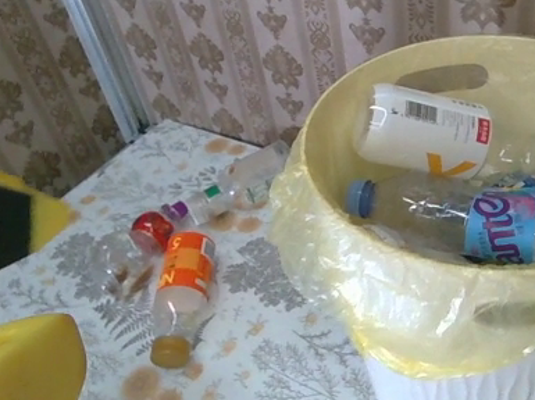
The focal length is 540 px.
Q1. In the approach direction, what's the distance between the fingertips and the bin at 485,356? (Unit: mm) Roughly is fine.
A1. 161 millimetres.

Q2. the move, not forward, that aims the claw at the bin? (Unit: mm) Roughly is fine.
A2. Right: 82 millimetres, down: 183 millimetres.

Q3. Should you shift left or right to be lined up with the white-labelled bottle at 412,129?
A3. Right.

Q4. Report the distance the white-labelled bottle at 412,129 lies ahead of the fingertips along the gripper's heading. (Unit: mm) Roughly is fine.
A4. 316 millimetres.

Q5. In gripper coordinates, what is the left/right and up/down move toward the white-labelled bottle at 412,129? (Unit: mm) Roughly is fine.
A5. Right: 53 millimetres, down: 108 millimetres.

